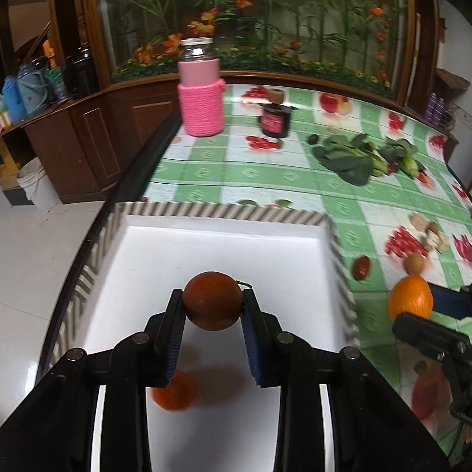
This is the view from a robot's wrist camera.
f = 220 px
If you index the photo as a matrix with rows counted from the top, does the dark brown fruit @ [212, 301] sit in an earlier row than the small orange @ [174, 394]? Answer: Yes
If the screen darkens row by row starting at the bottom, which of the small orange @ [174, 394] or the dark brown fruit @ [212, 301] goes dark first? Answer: The small orange
